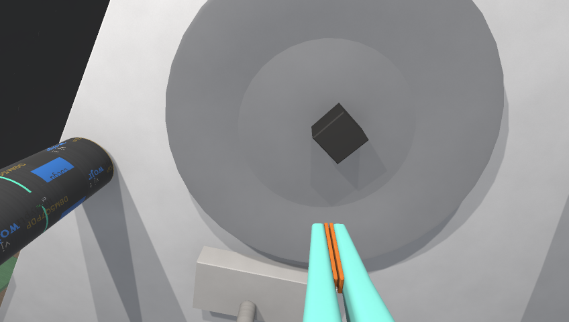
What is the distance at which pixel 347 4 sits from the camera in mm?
192

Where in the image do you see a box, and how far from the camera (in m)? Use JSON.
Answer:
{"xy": [251, 284], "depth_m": 0.292}

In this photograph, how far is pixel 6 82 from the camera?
1.876 feet

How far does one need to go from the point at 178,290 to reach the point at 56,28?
0.639 m

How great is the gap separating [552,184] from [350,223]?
0.184 metres

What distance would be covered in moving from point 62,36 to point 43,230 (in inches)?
25.23

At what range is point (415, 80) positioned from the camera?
0.215m

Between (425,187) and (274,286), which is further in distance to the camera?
(274,286)

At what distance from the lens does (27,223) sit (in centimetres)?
18.2

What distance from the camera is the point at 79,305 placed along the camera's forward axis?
0.363 meters

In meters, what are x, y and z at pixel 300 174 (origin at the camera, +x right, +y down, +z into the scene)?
(0.015, 0.013, 0.257)

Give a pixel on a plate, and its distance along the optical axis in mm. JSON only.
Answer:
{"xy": [296, 76], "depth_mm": 221}

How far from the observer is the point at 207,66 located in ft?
0.693

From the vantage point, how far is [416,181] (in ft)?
0.811

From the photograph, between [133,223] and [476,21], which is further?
[133,223]

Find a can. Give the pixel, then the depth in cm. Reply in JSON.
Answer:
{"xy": [48, 190], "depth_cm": 20.0}

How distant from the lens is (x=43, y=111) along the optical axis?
72.6 centimetres

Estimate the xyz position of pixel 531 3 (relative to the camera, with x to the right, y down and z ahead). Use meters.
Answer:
(0.174, -0.111, 0.194)

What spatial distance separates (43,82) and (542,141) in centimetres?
92.6

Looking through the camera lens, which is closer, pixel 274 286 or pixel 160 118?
pixel 160 118

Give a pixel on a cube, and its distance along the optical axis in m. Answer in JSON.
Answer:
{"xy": [338, 133], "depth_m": 0.207}
